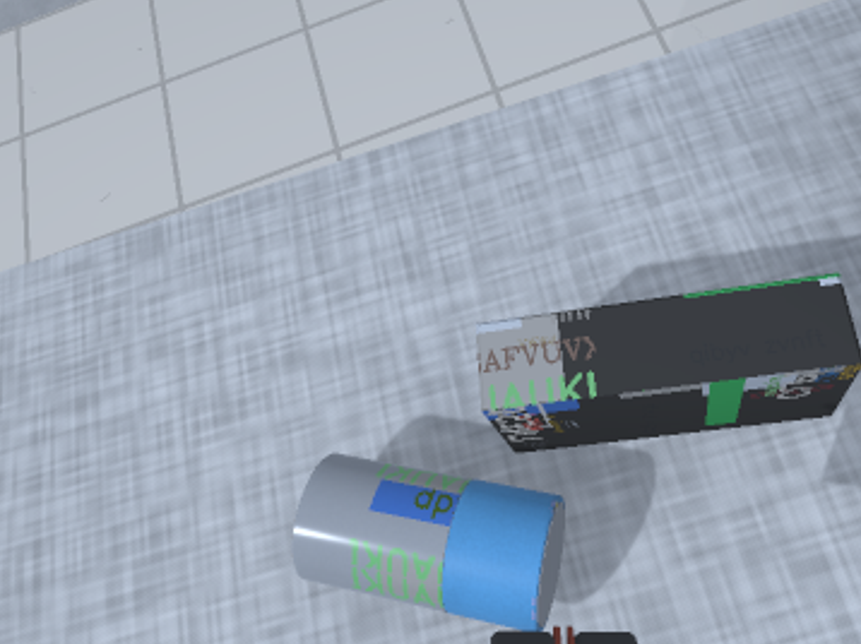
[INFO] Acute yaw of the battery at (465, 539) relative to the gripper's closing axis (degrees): 12
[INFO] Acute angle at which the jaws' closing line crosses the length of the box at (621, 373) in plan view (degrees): 5
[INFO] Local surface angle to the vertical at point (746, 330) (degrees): 90
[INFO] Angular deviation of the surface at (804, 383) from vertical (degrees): 0
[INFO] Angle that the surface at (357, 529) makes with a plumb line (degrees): 80
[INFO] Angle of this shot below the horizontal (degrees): 65
